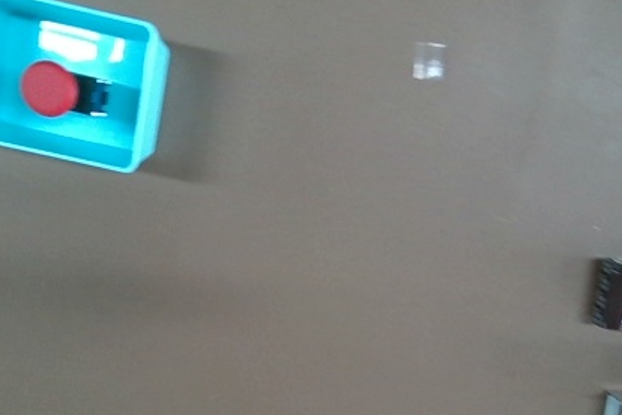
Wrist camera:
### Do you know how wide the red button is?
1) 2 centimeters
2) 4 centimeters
2)

